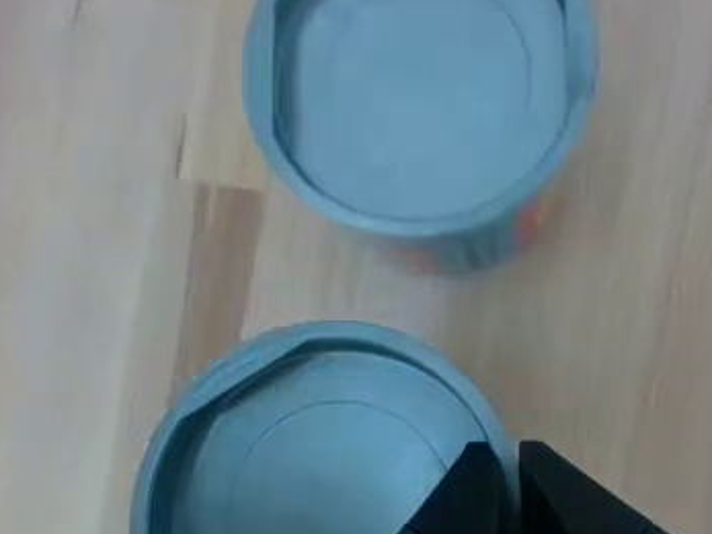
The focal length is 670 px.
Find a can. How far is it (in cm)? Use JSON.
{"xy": [419, 81], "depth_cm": 12.7}
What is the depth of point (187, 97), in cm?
22.8
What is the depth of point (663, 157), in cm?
21.3
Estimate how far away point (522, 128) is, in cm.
12.3
